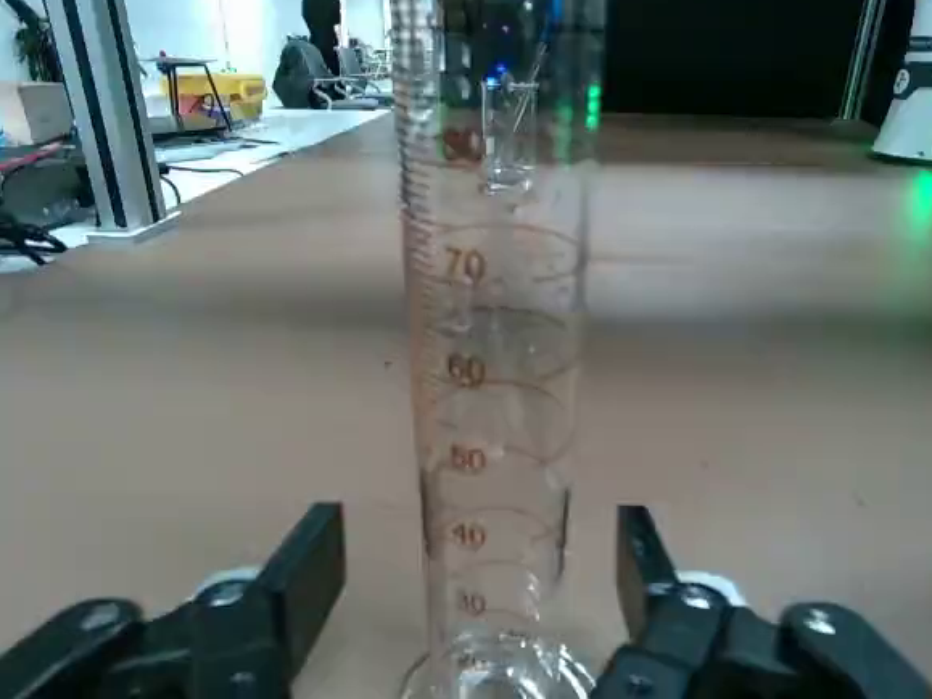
offset from gripper axis to the graduated cylinder at (490, 345) ... 0.00 metres to the right, then 0.05 metres up
